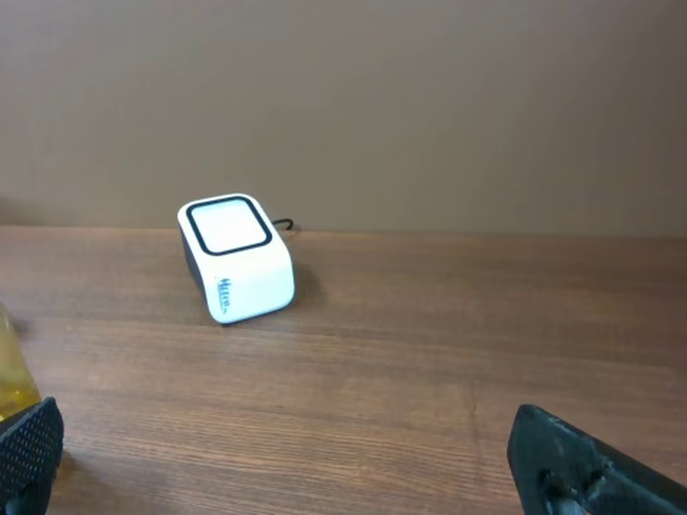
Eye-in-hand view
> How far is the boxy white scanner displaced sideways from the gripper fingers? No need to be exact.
left 0.05 m
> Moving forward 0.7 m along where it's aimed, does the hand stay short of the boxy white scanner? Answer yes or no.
no
